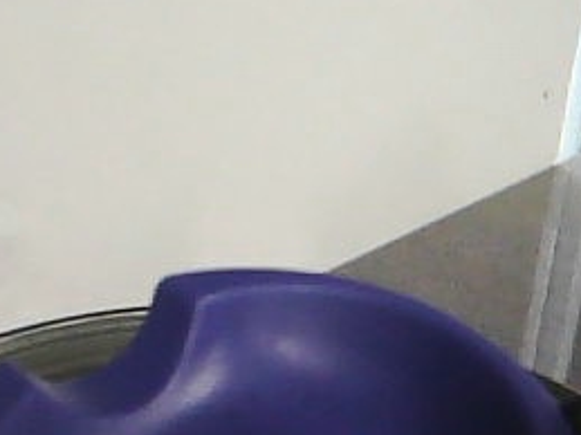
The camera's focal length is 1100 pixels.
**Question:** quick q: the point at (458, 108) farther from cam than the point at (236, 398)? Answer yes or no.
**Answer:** Yes

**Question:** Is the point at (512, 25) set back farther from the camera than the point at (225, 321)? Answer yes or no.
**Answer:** Yes

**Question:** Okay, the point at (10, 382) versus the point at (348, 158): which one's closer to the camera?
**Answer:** The point at (10, 382) sits closer.

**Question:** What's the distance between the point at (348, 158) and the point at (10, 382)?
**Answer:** Just about 54.2 cm.

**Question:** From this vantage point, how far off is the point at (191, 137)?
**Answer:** It's 53.7 cm away.

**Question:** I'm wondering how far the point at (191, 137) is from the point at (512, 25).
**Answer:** Roughly 27.9 cm.

